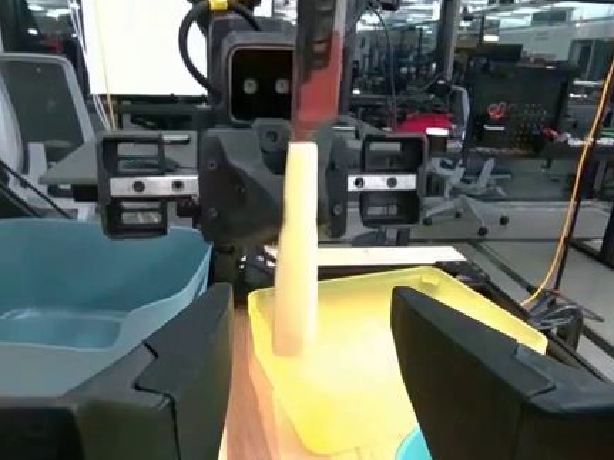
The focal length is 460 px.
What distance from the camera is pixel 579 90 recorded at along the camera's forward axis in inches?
89.61

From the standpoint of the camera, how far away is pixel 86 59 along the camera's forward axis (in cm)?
259.6

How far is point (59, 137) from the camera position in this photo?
1958 mm

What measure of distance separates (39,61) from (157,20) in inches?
41.11

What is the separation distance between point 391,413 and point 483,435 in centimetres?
35.5

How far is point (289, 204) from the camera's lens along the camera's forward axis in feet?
0.585

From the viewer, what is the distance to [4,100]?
1.944 metres

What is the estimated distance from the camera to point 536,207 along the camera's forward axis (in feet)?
11.882

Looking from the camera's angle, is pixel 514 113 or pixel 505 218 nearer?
pixel 514 113

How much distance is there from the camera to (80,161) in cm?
103.1

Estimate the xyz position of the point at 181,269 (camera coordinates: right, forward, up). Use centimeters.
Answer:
(-14.8, 53.7, -4.7)

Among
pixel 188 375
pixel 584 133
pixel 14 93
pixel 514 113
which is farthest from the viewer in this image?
pixel 584 133

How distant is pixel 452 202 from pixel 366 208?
3.411 m

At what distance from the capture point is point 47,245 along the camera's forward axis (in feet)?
1.738

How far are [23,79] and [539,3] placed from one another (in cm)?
358.8

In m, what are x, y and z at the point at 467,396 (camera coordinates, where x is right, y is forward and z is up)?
(0.025, 0.075, -0.026)

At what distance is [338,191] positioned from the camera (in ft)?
0.829

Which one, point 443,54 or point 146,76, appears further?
point 443,54

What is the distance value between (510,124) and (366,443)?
6.784 ft

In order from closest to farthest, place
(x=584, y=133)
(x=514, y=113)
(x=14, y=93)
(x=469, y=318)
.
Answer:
(x=469, y=318) < (x=14, y=93) < (x=514, y=113) < (x=584, y=133)

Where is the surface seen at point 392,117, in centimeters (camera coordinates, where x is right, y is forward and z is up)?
(47.9, 263.3, 63.7)

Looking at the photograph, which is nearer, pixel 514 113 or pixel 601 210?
pixel 514 113

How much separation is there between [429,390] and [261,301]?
0.437 meters
